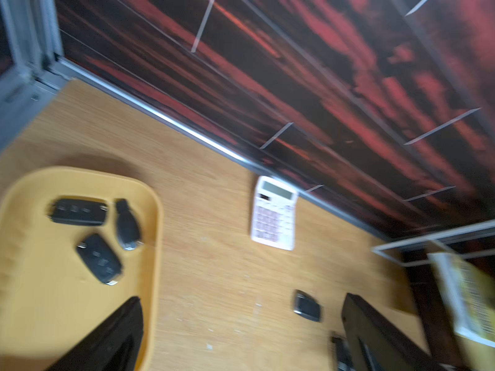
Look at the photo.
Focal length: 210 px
What's the remaining forward stroke to the box at x=29, y=284? Reply in plain English.
The forward offset of the box at x=29, y=284 from the gripper's fingertips along the tool axis is 11.5 cm.
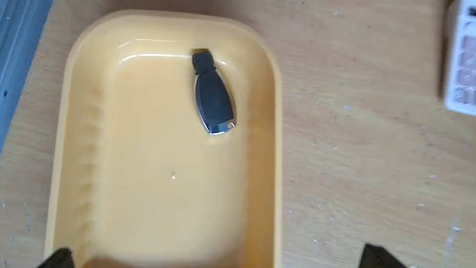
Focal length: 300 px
What's the remaining forward stroke to the car key at x=211, y=93? Reply in plain English.
The forward offset of the car key at x=211, y=93 from the gripper's fingertips along the tool axis is 18.8 cm.
